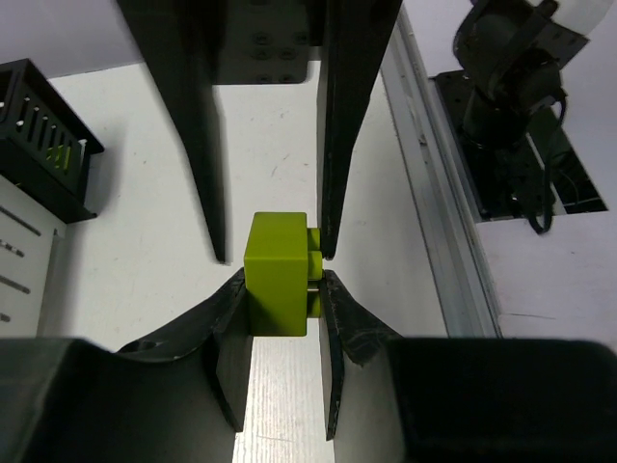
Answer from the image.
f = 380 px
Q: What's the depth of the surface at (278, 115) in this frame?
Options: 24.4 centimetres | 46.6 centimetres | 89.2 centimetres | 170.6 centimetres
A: 46.6 centimetres
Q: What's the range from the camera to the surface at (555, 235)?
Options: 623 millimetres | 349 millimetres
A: 349 millimetres
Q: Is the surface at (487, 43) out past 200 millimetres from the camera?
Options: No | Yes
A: Yes
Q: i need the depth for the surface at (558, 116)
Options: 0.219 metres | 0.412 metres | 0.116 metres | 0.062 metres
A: 0.412 metres
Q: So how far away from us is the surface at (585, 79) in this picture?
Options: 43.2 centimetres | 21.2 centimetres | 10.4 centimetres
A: 43.2 centimetres
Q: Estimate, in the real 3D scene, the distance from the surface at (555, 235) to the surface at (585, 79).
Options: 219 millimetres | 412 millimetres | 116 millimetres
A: 219 millimetres
